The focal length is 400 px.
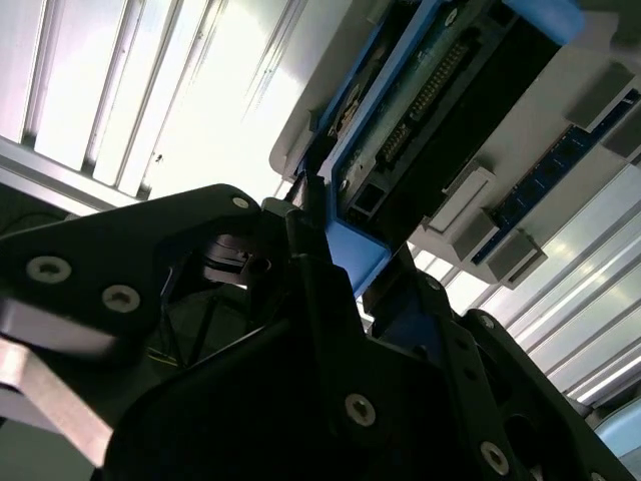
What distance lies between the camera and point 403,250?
140 millimetres

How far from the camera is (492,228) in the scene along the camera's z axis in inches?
10.46

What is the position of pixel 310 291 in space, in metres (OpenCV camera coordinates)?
(-0.002, 0.011, 0.083)

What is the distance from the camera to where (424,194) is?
0.368ft

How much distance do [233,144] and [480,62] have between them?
0.20 metres

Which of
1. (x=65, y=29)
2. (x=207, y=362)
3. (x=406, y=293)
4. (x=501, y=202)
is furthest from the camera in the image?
(x=501, y=202)

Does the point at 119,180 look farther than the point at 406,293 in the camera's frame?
Yes

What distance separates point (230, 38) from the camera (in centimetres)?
23.4

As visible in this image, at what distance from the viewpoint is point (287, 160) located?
0.859ft

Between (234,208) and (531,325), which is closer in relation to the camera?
(234,208)

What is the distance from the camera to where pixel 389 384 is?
0.260ft

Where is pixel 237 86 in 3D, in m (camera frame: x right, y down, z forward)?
(-0.051, -0.095, 0.249)

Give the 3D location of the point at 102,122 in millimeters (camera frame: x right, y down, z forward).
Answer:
(-143, -77, 261)

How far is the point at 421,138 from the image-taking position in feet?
0.35

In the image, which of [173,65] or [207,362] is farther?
[173,65]

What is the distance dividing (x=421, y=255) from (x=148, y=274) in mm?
267

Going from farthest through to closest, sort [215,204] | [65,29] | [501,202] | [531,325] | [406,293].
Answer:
1. [531,325]
2. [501,202]
3. [65,29]
4. [406,293]
5. [215,204]

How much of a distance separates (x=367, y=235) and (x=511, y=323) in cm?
29.3

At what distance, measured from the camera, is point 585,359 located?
375 millimetres

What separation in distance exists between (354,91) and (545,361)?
13.12 inches

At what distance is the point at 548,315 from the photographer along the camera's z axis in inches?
13.65

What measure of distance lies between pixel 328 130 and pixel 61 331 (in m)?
0.16
